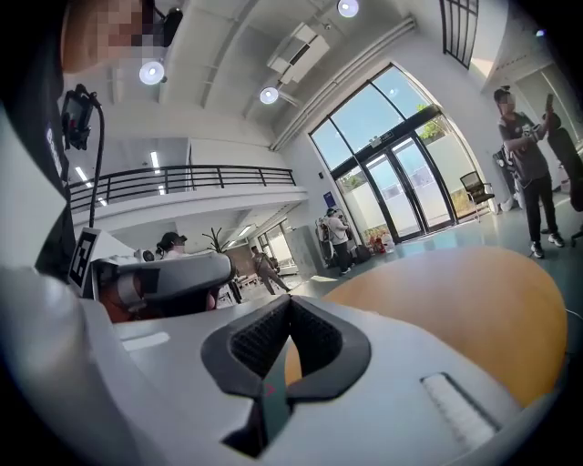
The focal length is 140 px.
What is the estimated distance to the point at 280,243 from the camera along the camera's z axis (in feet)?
20.56

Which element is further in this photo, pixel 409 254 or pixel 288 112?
pixel 288 112

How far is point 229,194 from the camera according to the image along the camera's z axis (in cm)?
274.0

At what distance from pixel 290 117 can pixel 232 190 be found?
3287mm

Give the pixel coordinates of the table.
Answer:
(455, 291)

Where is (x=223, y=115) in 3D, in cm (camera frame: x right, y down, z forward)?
(-220.4, -355.4, 347.0)

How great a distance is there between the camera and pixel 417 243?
2334 mm

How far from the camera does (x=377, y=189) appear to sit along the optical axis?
3.13 m

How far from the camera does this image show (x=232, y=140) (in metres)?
3.66

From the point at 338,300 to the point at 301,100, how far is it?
16.638 feet

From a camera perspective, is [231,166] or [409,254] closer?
[409,254]

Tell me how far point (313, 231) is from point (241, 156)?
129.60 inches

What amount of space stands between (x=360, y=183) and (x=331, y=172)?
3.074 feet

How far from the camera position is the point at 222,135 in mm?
3488

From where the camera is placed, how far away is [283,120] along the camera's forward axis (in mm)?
4149

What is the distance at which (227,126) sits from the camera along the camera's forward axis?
11.772 feet

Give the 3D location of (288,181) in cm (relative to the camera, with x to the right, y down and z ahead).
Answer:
(-11.9, -145.6, 448.4)

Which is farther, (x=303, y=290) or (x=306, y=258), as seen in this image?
(x=306, y=258)
